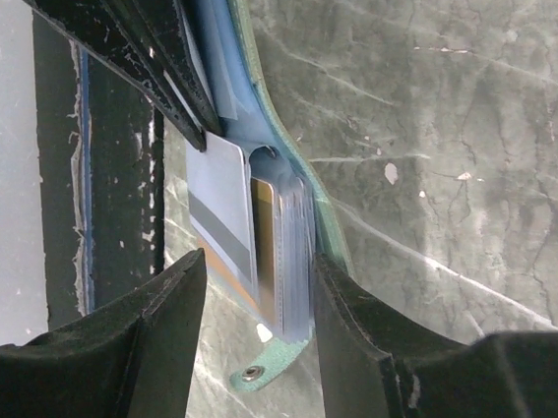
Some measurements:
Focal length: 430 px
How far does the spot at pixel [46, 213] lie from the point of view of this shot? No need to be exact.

Close to 310 mm.

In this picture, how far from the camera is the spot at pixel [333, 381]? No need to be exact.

Close to 91 mm.

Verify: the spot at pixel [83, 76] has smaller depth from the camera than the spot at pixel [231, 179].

no

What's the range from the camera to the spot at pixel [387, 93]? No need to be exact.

I'd say 178 mm.

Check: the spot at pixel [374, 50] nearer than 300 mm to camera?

yes

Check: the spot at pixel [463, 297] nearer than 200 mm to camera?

yes

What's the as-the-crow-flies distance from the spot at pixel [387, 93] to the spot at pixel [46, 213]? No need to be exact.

It's about 259 mm.

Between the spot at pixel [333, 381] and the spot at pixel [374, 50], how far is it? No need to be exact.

It comes to 138 mm.

